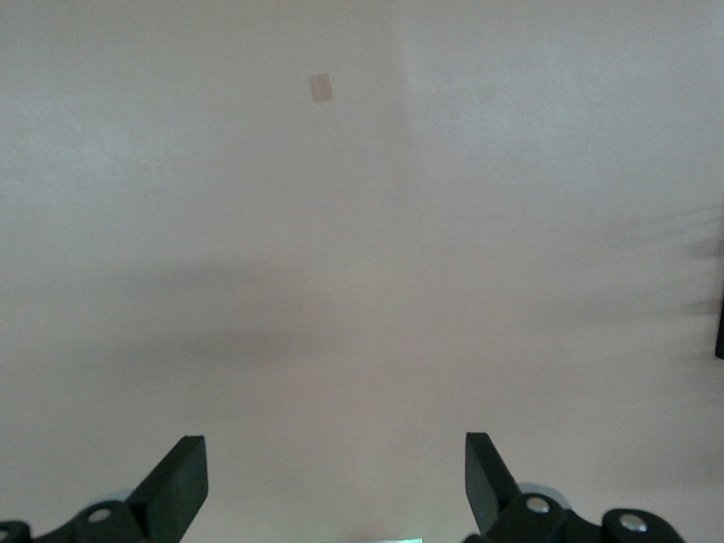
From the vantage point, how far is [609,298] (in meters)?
0.572

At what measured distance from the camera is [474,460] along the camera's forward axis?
136mm

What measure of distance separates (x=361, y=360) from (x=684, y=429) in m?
0.469

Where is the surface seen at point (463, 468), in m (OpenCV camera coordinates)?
(0.140, 0.276, 0.626)

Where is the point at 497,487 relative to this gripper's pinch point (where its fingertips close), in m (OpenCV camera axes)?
(0.045, -0.007, -0.049)

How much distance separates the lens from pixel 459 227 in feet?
1.807

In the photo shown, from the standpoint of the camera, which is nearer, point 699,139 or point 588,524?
point 588,524

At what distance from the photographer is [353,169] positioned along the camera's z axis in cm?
53.4

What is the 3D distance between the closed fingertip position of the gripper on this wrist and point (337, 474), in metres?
0.514

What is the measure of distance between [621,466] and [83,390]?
0.766 metres

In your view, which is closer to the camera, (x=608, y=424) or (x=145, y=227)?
(x=145, y=227)

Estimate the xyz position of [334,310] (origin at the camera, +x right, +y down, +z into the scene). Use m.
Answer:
(-0.041, 0.044, 0.573)

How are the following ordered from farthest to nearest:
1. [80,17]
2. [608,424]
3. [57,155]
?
[608,424] → [57,155] → [80,17]

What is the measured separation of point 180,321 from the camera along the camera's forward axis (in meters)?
0.575

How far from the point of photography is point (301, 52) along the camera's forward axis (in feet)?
1.655

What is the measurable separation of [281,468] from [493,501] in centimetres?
57.5

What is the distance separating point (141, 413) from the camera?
0.604 m

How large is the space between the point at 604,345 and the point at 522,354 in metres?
0.112

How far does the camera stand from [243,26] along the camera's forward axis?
19.61 inches

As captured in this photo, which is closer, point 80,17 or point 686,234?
point 80,17

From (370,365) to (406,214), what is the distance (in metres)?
0.207

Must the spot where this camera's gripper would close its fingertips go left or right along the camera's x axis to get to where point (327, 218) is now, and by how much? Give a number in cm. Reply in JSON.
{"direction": "left", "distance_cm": 3.7}

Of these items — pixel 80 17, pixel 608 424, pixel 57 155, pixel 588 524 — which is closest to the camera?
pixel 588 524

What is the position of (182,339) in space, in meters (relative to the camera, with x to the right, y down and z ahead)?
(-0.243, 0.084, 0.581)

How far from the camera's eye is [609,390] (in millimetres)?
600

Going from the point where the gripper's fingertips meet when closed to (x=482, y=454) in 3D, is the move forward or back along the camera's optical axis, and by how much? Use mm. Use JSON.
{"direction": "back", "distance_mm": 33}

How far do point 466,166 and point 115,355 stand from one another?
52.0 centimetres
